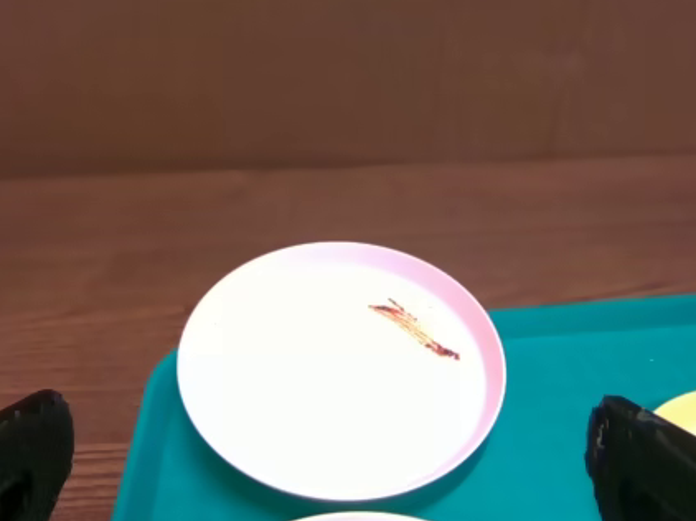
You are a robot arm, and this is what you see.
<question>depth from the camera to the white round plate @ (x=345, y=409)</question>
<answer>Around 30.3 cm</answer>
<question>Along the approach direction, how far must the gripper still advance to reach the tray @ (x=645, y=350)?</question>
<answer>Around 20.8 cm</answer>
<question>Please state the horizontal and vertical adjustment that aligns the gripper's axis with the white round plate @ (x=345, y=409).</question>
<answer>Right: 0.7 cm, down: 15.2 cm</answer>
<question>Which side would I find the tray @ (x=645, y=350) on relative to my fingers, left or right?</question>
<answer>Right</answer>
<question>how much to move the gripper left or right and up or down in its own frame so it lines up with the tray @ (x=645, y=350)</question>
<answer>Right: 20.5 cm, down: 15.1 cm</answer>
